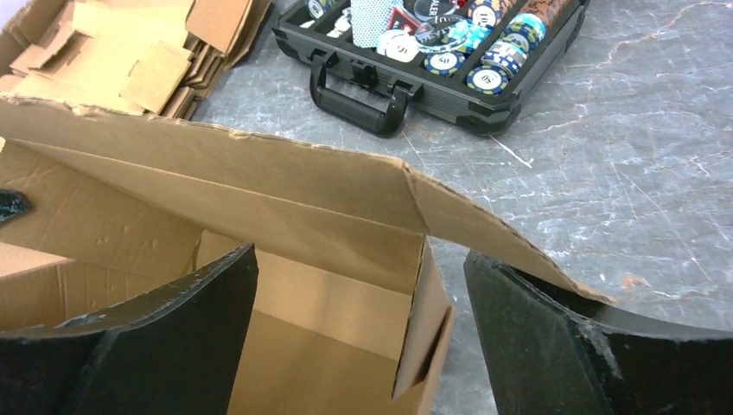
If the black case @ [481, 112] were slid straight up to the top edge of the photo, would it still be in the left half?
no

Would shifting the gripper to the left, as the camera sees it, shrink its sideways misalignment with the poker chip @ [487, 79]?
no

